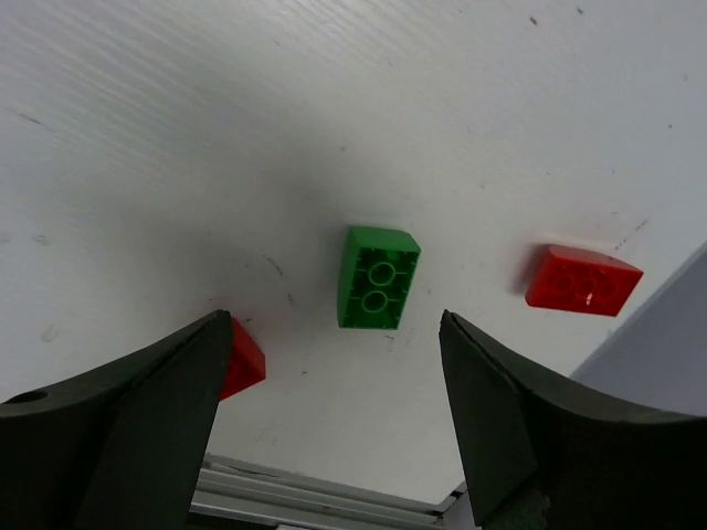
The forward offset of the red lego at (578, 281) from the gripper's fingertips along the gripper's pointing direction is 6.5cm.
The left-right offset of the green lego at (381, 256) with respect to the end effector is 1.9cm to the right.
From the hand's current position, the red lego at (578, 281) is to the right.
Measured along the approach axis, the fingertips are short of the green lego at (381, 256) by 5.4cm.
